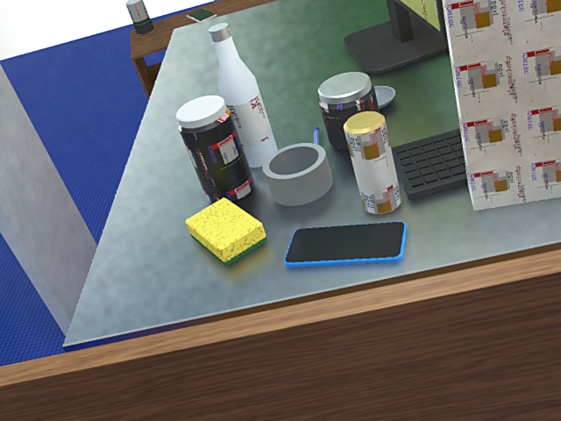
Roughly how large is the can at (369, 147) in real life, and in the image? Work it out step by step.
True size: about 13.9 cm
Edge pixels: (361, 112), (386, 212)
Size in pixels = sqrt((386 - 361)^2 + (212 - 112)^2) = 103 px
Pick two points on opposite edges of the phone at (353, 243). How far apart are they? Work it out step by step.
True size: about 15.3 cm
Edge pixels: (288, 247), (404, 241)
Size in pixels = sqrt((404 - 288)^2 + (247 - 241)^2) = 116 px
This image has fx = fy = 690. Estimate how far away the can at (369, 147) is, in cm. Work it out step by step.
Depth = focal length * true size / size in pixels = 690 * 13.9 / 103 = 93.1 cm
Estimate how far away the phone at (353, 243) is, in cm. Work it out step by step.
Depth = focal length * true size / size in pixels = 690 * 15.3 / 116 = 91.0 cm
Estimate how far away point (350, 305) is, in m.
0.447
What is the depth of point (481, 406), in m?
0.491
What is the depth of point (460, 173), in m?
0.927
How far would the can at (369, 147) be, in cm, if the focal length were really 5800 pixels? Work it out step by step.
Depth = focal length * true size / size in pixels = 5800 * 13.9 / 103 = 782.7 cm
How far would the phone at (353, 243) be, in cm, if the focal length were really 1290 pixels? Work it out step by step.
Depth = focal length * true size / size in pixels = 1290 * 15.3 / 116 = 170.1 cm
